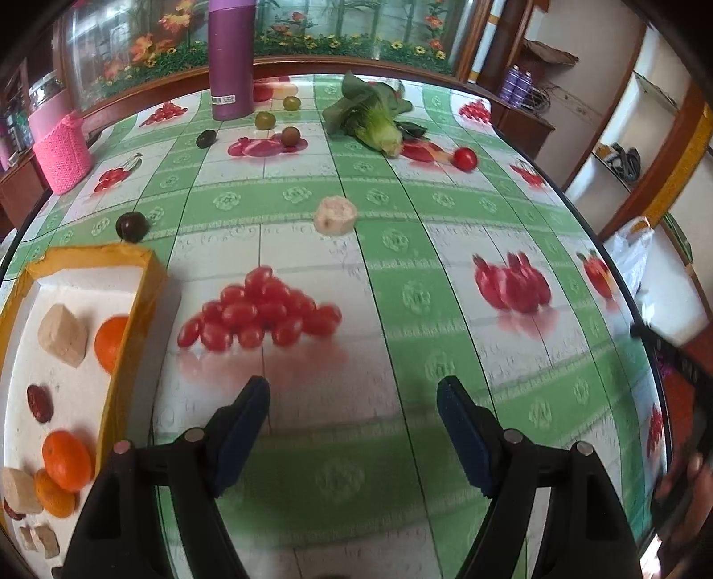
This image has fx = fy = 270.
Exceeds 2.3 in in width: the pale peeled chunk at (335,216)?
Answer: no
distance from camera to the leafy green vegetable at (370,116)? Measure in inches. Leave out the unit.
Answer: 9.6
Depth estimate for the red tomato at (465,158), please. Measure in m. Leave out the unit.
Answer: 0.267
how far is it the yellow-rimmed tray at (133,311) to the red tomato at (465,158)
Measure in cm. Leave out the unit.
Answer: 33.9
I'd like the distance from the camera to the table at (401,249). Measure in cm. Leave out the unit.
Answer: 19.2
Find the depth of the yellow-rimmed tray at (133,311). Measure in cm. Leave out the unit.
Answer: 9.7
